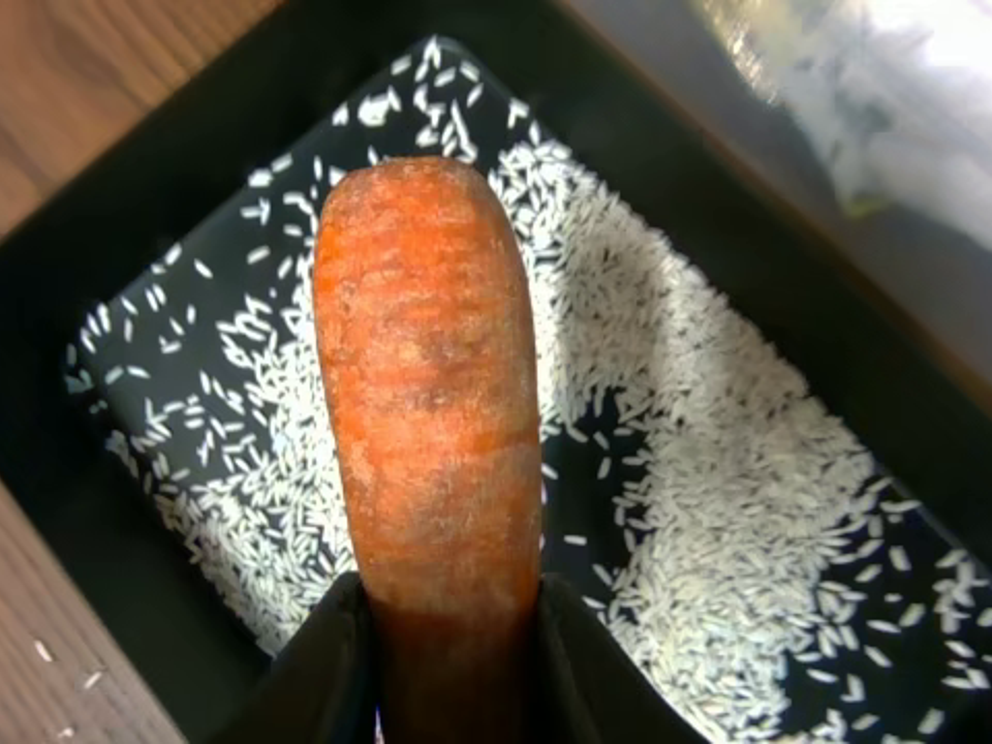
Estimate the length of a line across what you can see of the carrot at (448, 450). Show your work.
Physical size ≈ 2.4 cm
Endpoints: (340, 460), (537, 443)
Apparent size = √((537 − 340)² + (460 − 443)²) = 198 px
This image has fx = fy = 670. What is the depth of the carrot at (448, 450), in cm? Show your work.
Depth = focal length × physical size ÷ apparent size = 670 × 2.4 ÷ 198 = 8.1 cm
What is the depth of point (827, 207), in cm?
19.1
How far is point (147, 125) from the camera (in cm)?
17.8
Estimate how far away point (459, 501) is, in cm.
7.6
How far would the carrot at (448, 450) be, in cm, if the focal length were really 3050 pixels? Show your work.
Depth = focal length × physical size ÷ apparent size = 3050 × 2.4 ÷ 198 = 37.0 cm
